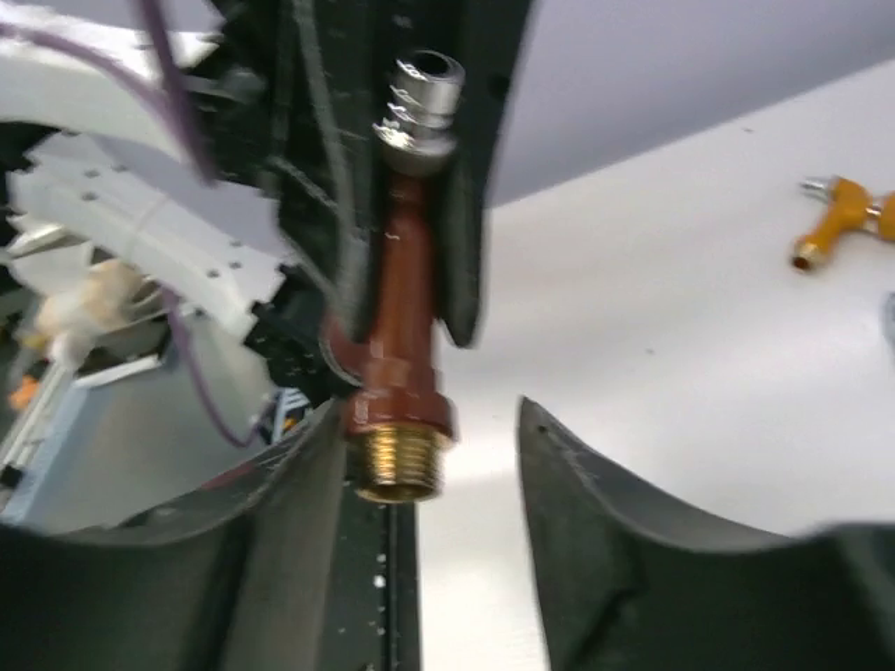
Q: Lateral shift needed to align the end effector with the dark red-brown faucet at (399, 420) in centimeters? Reply in plain English.
A: 0.7 centimeters to the left or so.
